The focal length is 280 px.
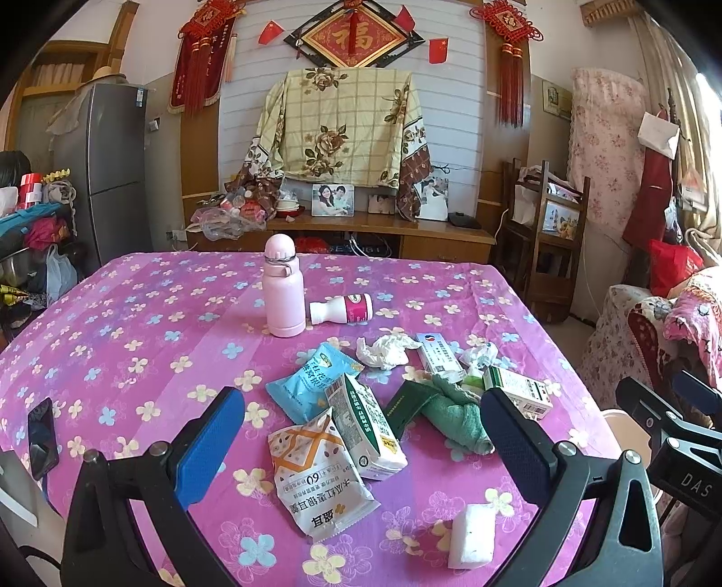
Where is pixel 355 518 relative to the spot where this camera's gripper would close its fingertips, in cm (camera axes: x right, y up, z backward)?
(-0.3, -13.9, -5.4)

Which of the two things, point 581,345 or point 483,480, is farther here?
point 581,345

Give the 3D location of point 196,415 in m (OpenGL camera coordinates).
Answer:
(-0.211, -0.136, -0.294)

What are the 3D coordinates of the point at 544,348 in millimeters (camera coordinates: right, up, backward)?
(359, -75, -449)

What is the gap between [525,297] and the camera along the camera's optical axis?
4.373ft

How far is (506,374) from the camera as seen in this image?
32.8 cm

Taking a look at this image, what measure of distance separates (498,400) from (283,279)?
1.210ft

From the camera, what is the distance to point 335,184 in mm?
1527

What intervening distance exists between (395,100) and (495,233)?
1.050 metres

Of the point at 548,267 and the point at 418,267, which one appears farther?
the point at 548,267

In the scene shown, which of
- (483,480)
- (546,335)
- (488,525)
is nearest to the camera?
(488,525)

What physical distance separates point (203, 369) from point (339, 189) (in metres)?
1.422

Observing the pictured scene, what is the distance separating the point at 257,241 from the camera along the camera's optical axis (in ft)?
4.693

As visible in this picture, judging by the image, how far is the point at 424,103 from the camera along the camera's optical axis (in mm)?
1320

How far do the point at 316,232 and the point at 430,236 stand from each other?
25.31 inches

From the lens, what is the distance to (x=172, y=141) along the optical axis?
4.562 ft

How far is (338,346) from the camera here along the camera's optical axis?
446mm

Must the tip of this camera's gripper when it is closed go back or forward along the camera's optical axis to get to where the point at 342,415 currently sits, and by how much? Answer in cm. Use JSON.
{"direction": "forward", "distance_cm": 14.0}

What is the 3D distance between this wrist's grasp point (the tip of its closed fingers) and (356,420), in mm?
144

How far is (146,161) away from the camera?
4.751ft

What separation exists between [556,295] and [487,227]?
652 millimetres

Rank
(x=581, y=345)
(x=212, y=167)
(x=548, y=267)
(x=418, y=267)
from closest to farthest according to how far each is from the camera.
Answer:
1. (x=418, y=267)
2. (x=581, y=345)
3. (x=548, y=267)
4. (x=212, y=167)

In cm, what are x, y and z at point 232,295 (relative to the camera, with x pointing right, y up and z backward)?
(-29.0, 3.3, -58.3)

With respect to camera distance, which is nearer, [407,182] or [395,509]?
[395,509]

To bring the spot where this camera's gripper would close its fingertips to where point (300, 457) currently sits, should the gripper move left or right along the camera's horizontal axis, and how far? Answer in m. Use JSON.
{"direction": "left", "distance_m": 0.056}

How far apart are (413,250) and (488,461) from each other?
1341mm

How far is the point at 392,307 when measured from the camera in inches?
22.32
